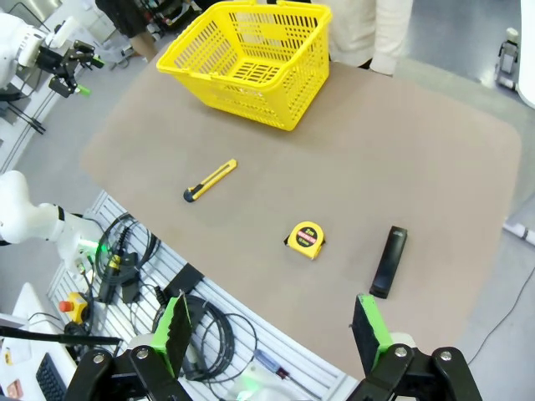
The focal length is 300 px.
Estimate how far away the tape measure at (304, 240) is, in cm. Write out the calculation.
Real size ≈ 6.0 cm
Edges: (298, 252), (315, 223)
Apparent size = √((315 − 298)² + (252 − 223)²) = 34 px
Distance from the camera = focal length × real size ÷ apparent size = 300 × 6.0 ÷ 34 = 52.9 cm
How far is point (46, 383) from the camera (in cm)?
70.0
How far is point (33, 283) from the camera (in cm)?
208.4
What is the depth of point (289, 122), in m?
0.615
